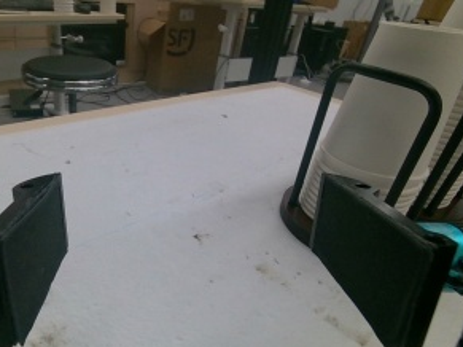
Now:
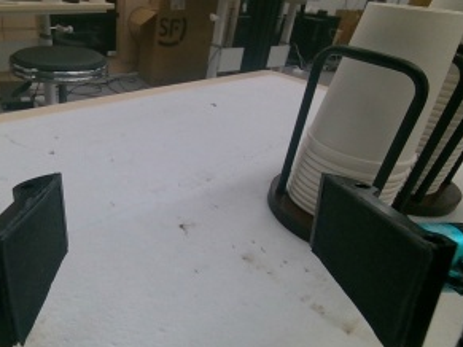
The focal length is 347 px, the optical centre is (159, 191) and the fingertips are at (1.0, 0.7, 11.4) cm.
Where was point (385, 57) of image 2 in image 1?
[398, 75]
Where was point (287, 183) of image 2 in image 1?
[299, 196]
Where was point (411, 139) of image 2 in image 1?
[424, 154]
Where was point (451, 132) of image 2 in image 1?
out of view
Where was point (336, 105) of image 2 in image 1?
[349, 121]
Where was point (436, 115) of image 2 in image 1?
[449, 131]
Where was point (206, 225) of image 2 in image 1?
[219, 235]
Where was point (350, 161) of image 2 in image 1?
[364, 175]
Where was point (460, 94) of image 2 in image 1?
out of view
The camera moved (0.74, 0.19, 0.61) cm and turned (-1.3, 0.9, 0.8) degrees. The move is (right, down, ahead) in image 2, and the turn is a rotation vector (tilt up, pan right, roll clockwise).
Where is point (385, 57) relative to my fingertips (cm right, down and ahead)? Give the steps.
In image 1: (398, 75)
Lens distortion: small
With the camera's turn undone = (398, 75) rotated by (1.3, -0.9, -0.8) degrees = (390, 64)
Shift in y = 64 - 57 = 7 px, too small to triangulate
Estimated depth ~ 18.5 cm
Right of the camera ~ 12.2 cm
Down from the camera ~ -7.2 cm
Offset = (right, down, depth) - fingertips = (12.2, -7.2, 18.5) - (1.0, 0.7, 11.4) = (11.2, -7.9, 7.1) cm
Would the fingertips close on that exact spot? no
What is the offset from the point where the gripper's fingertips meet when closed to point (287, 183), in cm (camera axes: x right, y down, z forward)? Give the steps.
In image 1: (299, 196)
Lens distortion: small
With the camera's turn undone = (299, 196) rotated by (1.3, -0.9, -0.8) degrees = (293, 186)
Shift in x = 293 - 287 = 6 px, too small to triangulate
Estimated depth ~ 27.6 cm
Right of the camera = (x - centre x) * depth / focal length = (287 - 159) * 27.6 / 347 = 10.2 cm
Down from the camera = (y - centre y) * depth / focal length = (183 - 191) * 27.6 / 347 = -0.6 cm
Offset = (right, down, depth) - fingertips = (10.2, -0.6, 27.6) - (1.0, 0.7, 11.4) = (9.2, -1.3, 16.2) cm
Would the fingertips close on that exact spot? no
